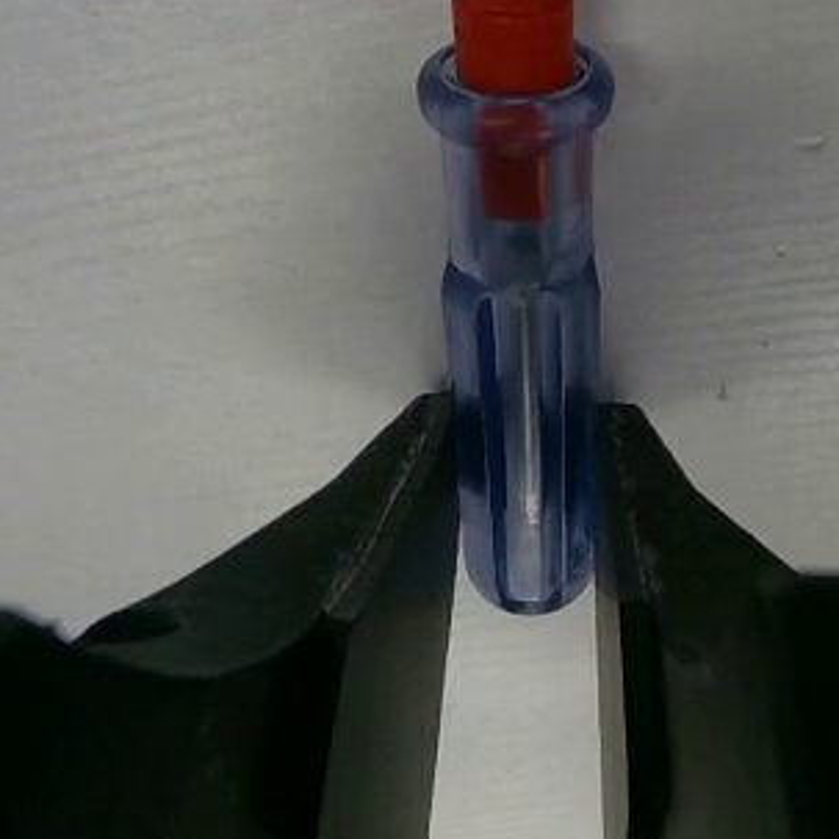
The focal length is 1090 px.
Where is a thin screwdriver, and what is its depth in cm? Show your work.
Location: (513, 95)
Endpoints: (425, 114), (605, 114)
Apparent size = 605 - 425 = 180 px
Physical size ≈ 1.9 cm
Depth = focal length · physical size / apparent size = 1090 · 1.9 / 180 = 11.5 cm
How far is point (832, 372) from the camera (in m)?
0.147
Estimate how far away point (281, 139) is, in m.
0.125
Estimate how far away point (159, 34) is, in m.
0.118
